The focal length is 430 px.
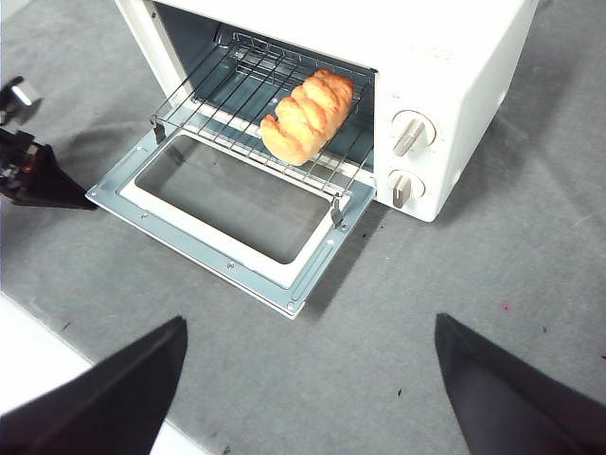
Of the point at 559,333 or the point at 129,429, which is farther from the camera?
the point at 559,333

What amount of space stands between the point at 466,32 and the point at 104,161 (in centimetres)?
47.9

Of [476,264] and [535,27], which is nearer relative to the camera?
[476,264]

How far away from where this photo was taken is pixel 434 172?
37.1cm

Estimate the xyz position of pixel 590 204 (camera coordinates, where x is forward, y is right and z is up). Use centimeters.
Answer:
(46.0, 30.0, 2.3)

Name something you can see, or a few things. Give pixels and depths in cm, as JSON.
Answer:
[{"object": "oven", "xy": [454, 57], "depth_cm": 30.5}]

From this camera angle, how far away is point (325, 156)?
468 millimetres

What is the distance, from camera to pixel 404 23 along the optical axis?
330mm

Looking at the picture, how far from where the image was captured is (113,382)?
0.085 m

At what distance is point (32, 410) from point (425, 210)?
1.283 ft

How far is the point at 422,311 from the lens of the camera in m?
0.423

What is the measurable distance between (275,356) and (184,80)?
0.348 metres

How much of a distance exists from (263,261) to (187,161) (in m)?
0.212

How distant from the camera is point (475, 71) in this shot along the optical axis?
299 millimetres

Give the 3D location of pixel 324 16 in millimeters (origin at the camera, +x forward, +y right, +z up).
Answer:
(347, 11, 169)

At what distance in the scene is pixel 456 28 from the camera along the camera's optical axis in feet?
1.050

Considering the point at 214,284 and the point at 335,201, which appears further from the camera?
the point at 214,284

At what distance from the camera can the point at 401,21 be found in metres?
0.332
